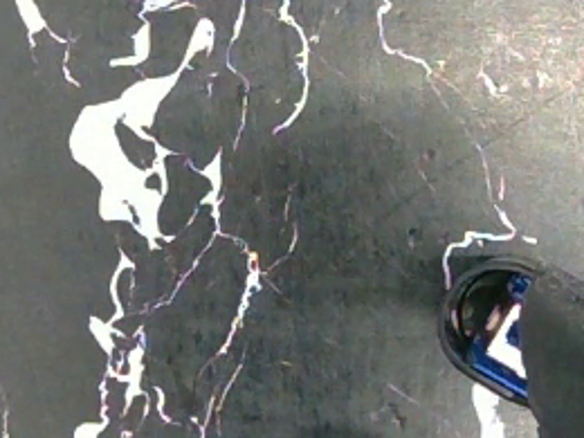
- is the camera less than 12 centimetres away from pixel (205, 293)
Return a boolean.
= False
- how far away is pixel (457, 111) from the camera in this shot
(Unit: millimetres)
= 234
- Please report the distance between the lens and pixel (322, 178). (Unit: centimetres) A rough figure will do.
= 24
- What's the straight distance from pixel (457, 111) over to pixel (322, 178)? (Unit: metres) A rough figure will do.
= 0.04
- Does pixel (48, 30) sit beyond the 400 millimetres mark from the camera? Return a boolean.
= False
